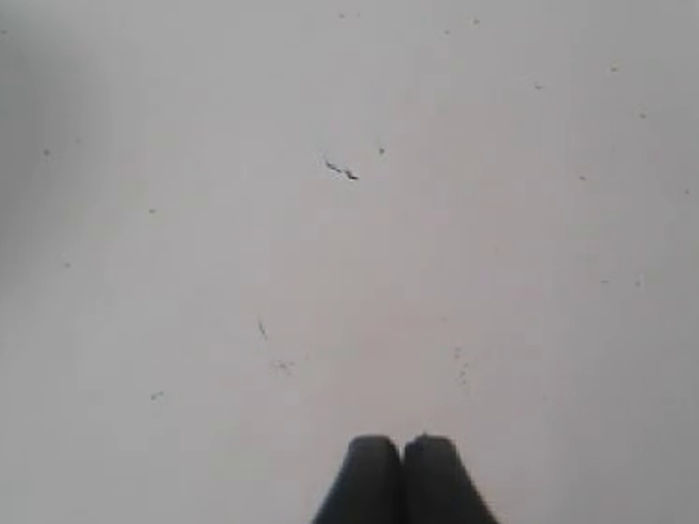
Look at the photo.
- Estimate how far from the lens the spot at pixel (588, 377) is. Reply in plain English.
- The spot at pixel (588, 377) appears at a camera distance of 0.255 meters.
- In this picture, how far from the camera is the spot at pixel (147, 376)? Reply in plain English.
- Measured from the camera, the spot at pixel (147, 376) is 0.266 meters away.
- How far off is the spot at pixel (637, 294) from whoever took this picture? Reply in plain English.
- The distance between the camera and the spot at pixel (637, 294) comes out to 0.274 meters.
